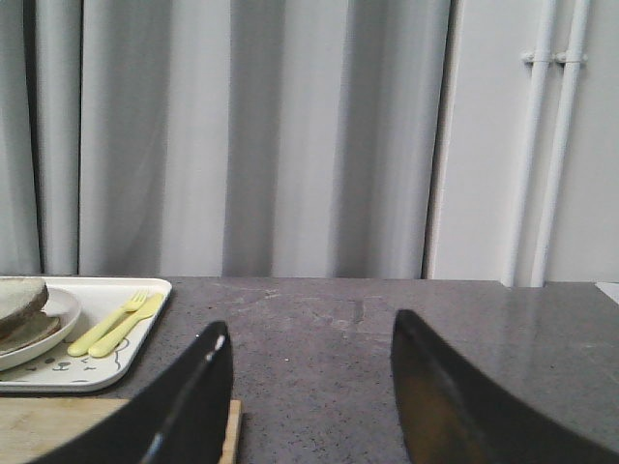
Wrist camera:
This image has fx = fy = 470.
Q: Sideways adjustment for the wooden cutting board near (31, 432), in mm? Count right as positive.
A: -219
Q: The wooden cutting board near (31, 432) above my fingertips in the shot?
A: no
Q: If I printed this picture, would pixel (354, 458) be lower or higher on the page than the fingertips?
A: lower
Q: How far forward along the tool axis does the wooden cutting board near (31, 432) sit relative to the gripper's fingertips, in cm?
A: 19.3
